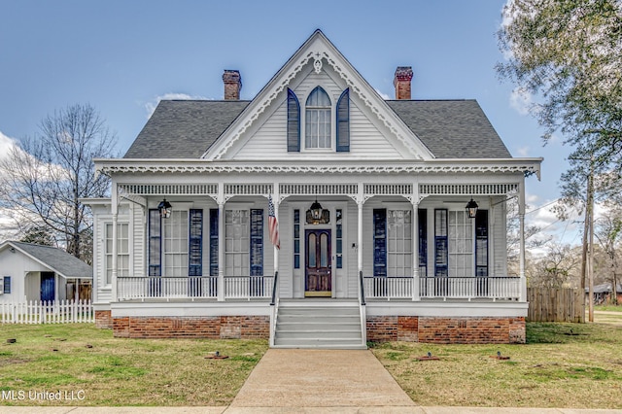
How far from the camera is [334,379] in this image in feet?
30.9

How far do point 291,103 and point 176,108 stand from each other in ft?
18.7

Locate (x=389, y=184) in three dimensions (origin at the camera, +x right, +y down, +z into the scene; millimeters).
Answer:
(2081, -608, 14977)

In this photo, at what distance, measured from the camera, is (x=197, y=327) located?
47.9 feet

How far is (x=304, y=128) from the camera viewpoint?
15953mm

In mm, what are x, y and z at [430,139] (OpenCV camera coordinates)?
(3711, -2105, 17547)

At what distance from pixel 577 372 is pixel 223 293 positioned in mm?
8493

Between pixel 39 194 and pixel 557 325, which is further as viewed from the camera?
pixel 39 194

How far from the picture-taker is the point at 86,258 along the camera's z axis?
39406 millimetres

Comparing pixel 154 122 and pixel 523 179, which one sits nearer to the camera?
pixel 523 179

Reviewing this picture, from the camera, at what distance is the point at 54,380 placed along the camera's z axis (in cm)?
896

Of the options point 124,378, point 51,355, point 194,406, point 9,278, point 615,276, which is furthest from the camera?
point 615,276

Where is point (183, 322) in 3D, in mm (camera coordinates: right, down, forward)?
(-3315, 2987, 14602)

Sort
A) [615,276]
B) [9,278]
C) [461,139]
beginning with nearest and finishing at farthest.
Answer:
[461,139] < [9,278] < [615,276]

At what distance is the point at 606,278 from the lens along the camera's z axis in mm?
55125

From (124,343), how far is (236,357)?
3.64 metres

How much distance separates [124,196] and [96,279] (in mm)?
4385

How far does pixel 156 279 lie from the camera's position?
51.4ft

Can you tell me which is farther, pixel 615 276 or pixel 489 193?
pixel 615 276

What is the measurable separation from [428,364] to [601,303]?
1788 inches

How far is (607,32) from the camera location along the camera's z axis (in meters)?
12.5

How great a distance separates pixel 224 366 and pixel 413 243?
712cm

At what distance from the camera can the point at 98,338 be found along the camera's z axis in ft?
48.6
